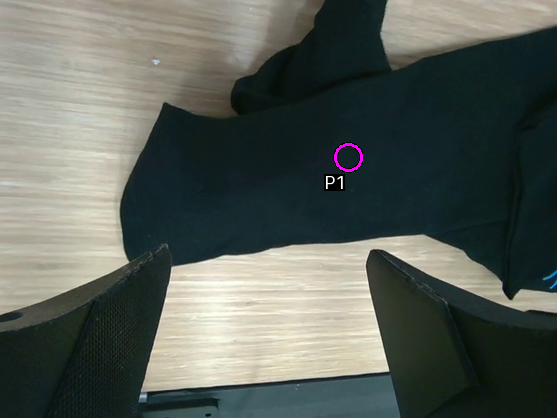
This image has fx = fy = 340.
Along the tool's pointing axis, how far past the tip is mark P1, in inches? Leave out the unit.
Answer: 3.7
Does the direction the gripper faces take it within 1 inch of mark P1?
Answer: no
